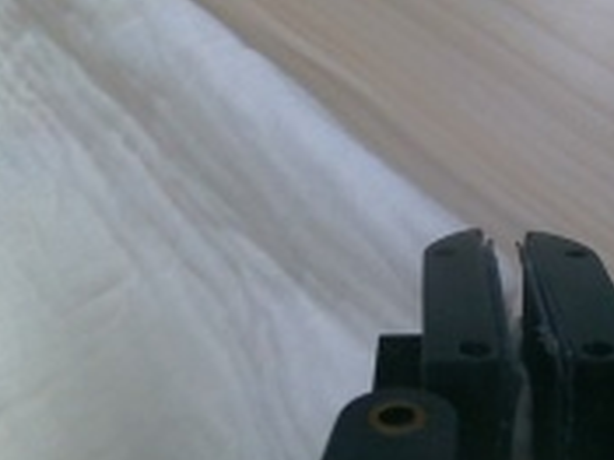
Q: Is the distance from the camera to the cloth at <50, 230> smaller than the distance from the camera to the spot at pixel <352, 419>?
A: no
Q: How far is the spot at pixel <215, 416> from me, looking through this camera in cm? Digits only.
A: 17.0
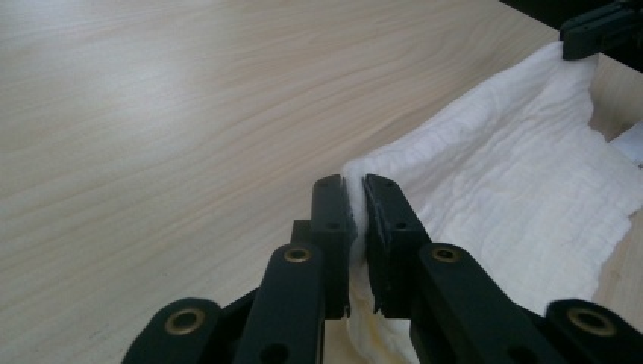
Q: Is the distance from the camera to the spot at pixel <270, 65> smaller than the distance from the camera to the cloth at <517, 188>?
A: no
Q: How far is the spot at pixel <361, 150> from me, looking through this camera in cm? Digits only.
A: 21.4
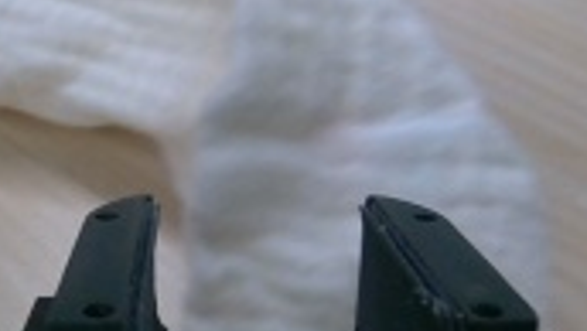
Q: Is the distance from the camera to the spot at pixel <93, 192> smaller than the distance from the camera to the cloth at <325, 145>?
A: no
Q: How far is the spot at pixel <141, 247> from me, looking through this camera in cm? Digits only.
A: 8.8
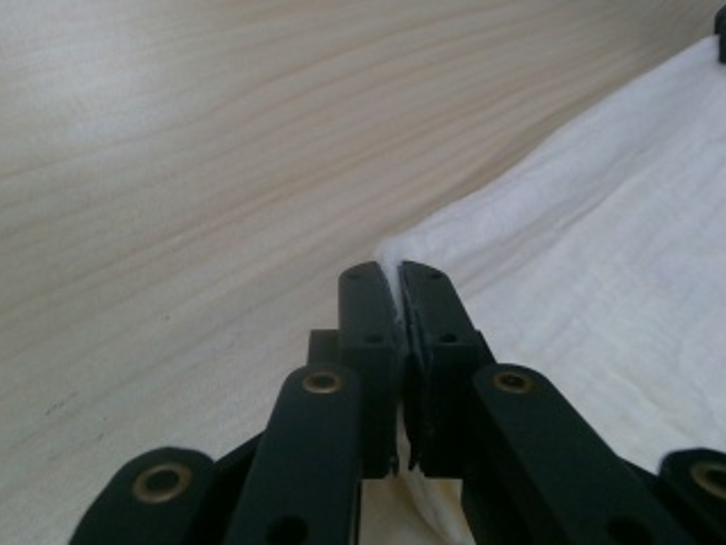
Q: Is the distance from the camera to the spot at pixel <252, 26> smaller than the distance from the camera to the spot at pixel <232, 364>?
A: no
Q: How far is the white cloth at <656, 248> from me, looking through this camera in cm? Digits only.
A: 18.3
